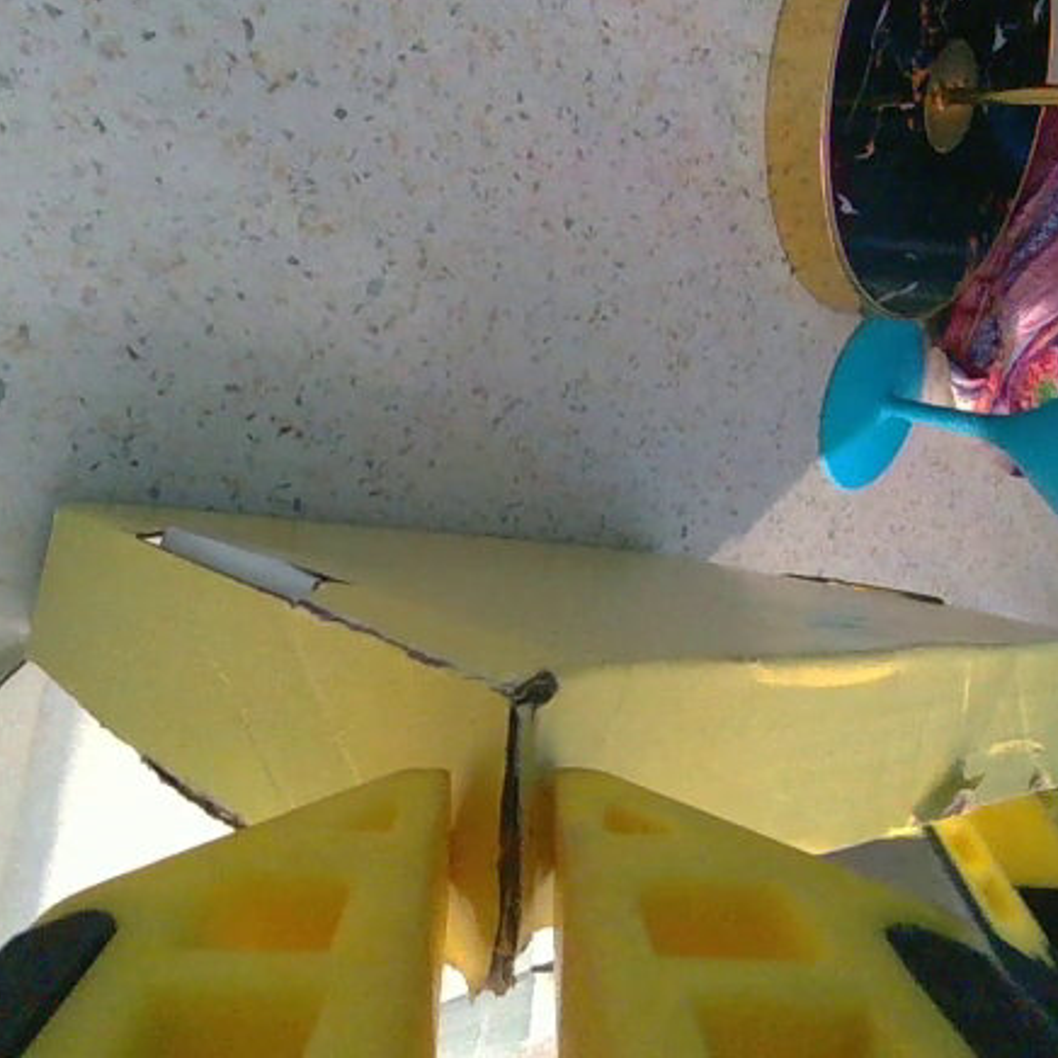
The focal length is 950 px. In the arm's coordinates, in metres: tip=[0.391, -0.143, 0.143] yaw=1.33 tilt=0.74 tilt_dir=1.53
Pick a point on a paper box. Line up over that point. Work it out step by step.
Paper box: at (282, 663)
Spot straight below the gripper: (351, 709)
Offset right in the picture ≈ 0.003 m
Offset up in the picture ≈ -0.005 m (measured in the arm's xy plane; from this camera angle, the point appears above the landing spot)
Picture right, in the arm's axes = (cos(yaw), sin(yaw)) = (cos(1.33), sin(1.33)) = (0.238, 0.971)
Picture up, in the arm's axes = (-sin(yaw), cos(yaw)) = (-0.971, 0.238)
Move = offset right × picture right + offset up × picture up = 0.003 × (0.238, 0.971) + (-0.005) × (-0.971, 0.238) = (0.006, 0.002) m
New position = tip + move = (0.391, -0.143) + (0.006, 0.002) = (0.397, -0.141) m
Length of the move = √(0.006² + 0.002²) = 0.006 m
Lined up already (within 0.02 m)? 0.006 < 0.02, so yes
